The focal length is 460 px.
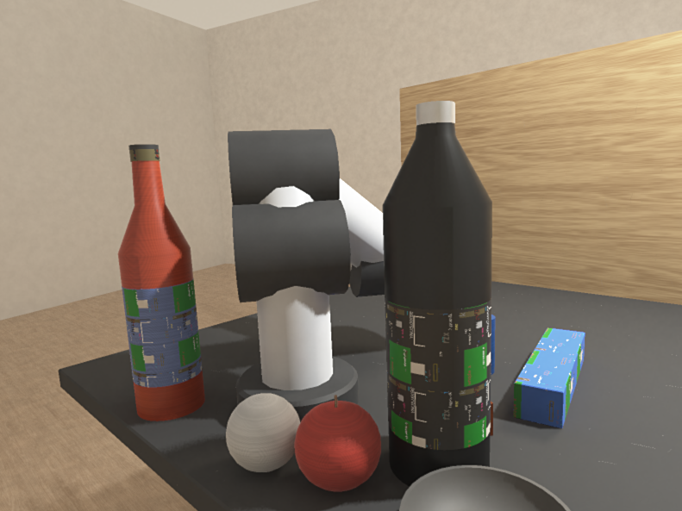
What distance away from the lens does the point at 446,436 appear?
0.36 m

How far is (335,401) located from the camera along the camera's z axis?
1.264 feet

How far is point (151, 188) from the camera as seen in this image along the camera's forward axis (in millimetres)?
497

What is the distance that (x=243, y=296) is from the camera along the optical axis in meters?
0.48

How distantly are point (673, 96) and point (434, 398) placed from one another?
2.615 feet

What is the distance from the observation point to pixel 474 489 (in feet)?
1.18

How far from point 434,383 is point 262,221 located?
0.23 meters

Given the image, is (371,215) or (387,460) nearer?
(387,460)

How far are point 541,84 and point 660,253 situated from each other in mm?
413

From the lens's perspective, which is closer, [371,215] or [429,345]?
[429,345]

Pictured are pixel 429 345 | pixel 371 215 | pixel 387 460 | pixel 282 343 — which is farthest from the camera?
pixel 371 215

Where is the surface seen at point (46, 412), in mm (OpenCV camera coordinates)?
(-1191, 636, 1876)

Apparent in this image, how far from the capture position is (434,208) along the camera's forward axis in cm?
33.7

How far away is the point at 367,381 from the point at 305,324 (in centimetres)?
15.3

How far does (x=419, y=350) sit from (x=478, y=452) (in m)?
0.10

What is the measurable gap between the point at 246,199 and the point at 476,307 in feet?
0.86

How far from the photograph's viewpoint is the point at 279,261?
1.505 ft

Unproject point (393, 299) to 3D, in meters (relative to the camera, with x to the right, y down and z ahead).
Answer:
(0.042, 0.035, 0.372)

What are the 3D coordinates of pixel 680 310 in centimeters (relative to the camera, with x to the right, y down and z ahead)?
(60.5, 9.8, 82.4)

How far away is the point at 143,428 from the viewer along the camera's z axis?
1.634 ft

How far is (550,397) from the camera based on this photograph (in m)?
0.46

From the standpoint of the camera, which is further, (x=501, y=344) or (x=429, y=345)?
(x=501, y=344)

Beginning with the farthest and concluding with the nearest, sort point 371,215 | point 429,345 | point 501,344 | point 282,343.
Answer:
point 501,344 > point 371,215 > point 282,343 > point 429,345
